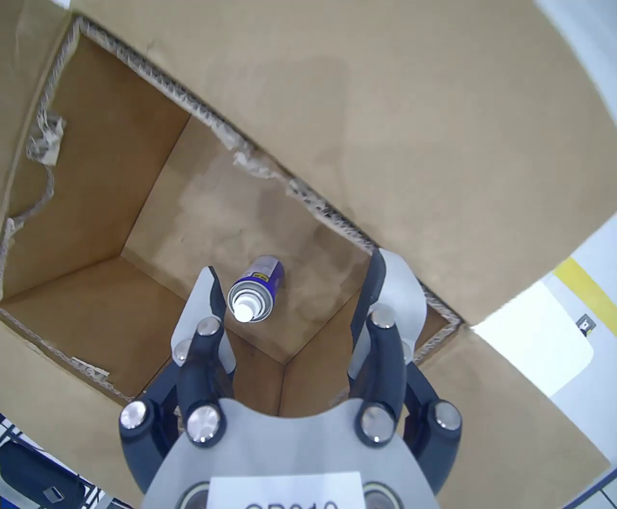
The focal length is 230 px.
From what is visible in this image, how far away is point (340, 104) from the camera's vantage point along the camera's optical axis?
0.108 m

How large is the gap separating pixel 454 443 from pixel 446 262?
0.307 ft

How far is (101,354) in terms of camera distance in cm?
20.3

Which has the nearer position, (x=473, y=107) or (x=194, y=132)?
(x=473, y=107)

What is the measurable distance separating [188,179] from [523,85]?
298 millimetres

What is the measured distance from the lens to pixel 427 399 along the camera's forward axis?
7.9 cm

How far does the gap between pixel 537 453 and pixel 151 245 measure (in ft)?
1.355

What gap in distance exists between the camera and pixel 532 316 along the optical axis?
1.036 ft

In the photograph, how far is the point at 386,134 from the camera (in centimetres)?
11.1

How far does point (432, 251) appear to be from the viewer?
0.435 ft

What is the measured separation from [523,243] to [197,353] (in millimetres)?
170

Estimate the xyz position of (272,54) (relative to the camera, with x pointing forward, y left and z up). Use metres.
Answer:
(0.103, 0.013, 0.093)

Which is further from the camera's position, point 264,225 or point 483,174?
point 264,225

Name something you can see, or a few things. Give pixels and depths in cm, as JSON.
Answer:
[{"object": "can", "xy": [256, 288], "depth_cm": 20.9}, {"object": "box", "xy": [386, 120], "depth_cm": 10.8}]

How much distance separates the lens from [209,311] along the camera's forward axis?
0.312ft

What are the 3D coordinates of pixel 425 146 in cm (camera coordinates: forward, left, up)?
(11.0, -6.1, 5.2)

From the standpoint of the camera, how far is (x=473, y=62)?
92 millimetres

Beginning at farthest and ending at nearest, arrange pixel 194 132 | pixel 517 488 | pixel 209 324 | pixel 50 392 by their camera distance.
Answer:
pixel 194 132, pixel 50 392, pixel 517 488, pixel 209 324
